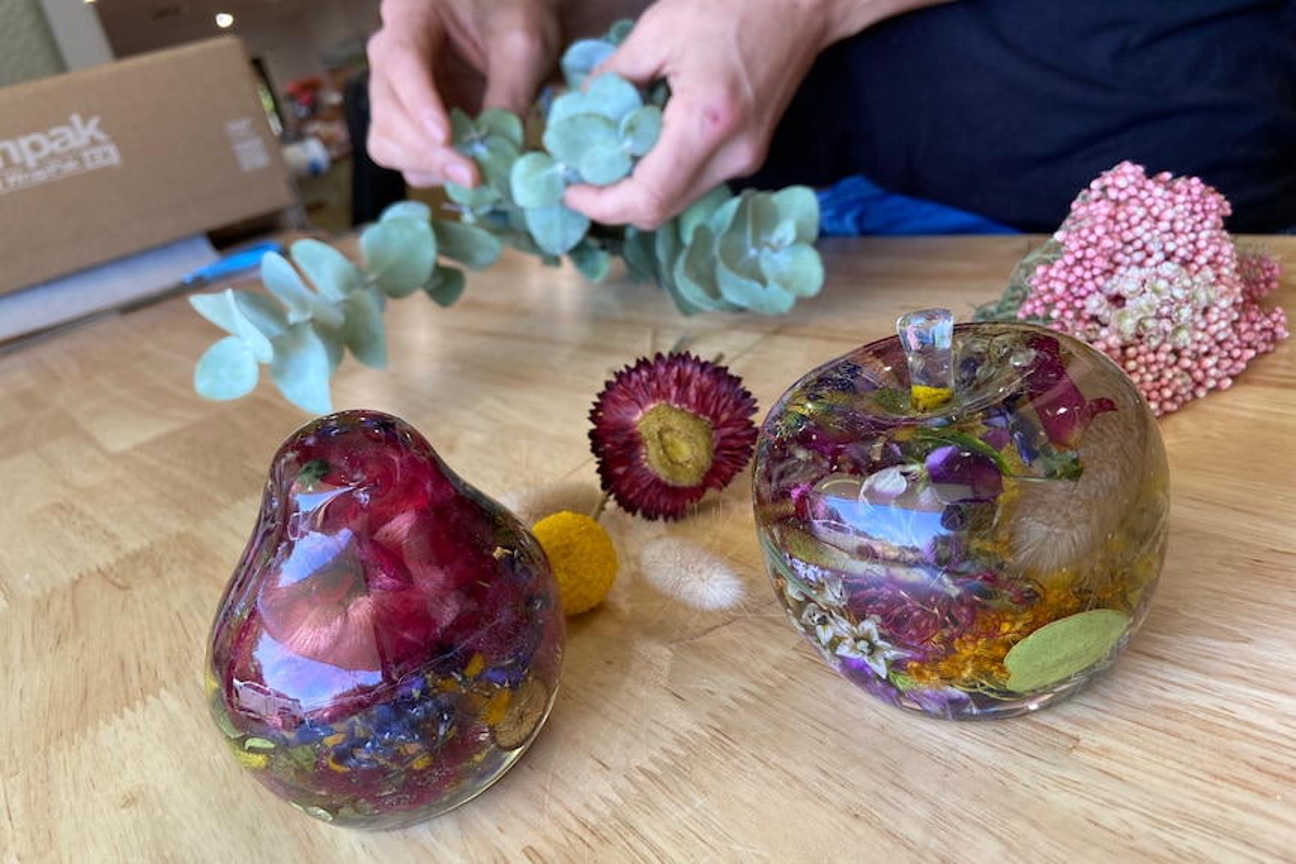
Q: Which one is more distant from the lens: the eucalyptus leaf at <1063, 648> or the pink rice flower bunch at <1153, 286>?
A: The pink rice flower bunch is further away.
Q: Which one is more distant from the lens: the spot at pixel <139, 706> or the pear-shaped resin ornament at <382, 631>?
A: The spot at pixel <139, 706> is further away.
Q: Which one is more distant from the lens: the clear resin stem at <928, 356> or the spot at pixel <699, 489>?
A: The spot at pixel <699, 489> is further away.
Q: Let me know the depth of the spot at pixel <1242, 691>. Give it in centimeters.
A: Somewhere near 31 centimeters.
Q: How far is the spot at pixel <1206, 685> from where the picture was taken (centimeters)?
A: Approximately 32 centimeters.
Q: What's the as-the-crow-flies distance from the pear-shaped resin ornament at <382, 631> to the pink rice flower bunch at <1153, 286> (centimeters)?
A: approx 26 centimeters
